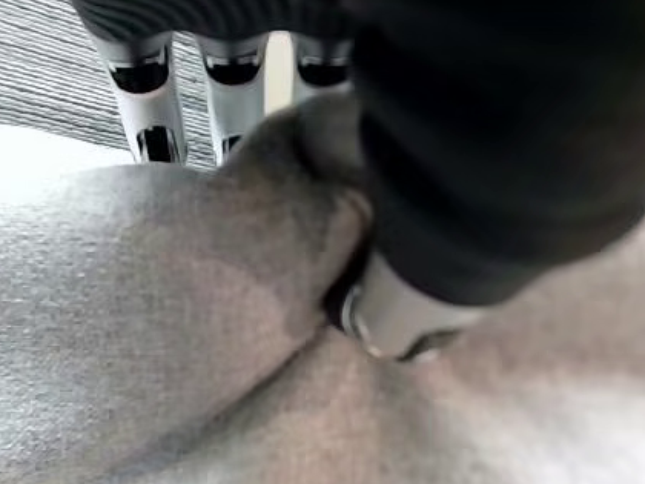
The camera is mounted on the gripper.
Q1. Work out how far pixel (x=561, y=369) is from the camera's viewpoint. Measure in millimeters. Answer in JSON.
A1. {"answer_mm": 132}

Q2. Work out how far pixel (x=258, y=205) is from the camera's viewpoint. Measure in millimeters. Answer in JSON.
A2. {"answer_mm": 97}

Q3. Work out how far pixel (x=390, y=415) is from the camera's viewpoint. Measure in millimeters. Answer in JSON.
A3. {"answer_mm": 112}

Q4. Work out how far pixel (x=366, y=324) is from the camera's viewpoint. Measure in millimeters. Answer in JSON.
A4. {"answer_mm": 98}

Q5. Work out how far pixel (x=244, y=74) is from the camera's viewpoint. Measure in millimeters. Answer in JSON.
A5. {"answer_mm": 132}

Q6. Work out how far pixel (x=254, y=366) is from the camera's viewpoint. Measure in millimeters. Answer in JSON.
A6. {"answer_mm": 107}

